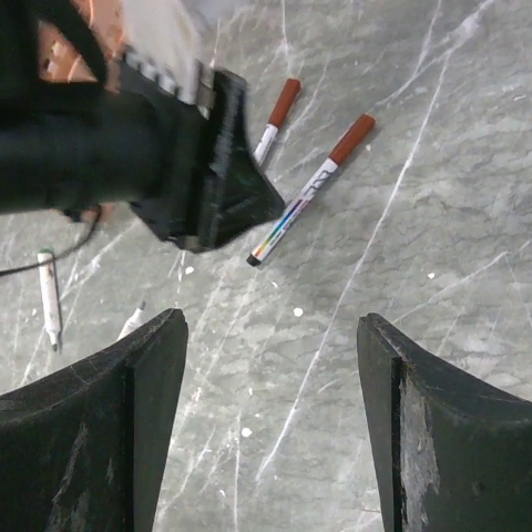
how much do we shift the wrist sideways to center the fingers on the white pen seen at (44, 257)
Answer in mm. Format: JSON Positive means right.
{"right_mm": -249}

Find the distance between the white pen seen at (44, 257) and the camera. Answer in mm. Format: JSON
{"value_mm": 496}

